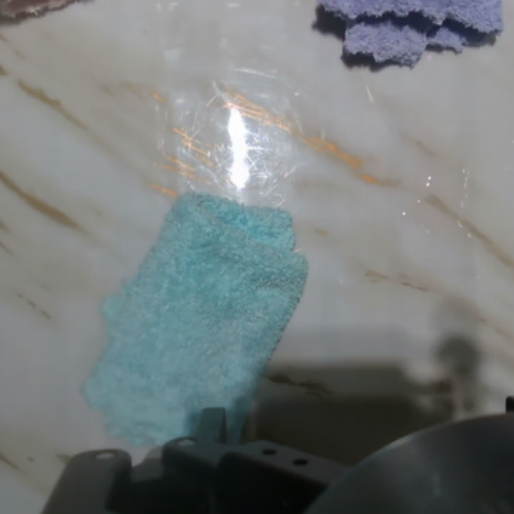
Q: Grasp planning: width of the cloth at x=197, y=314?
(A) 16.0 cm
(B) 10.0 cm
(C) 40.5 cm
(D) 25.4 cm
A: B
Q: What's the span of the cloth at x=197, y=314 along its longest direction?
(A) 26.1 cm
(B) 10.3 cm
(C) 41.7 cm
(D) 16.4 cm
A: D
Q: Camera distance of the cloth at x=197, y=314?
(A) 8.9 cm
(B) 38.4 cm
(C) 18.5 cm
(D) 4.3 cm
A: B
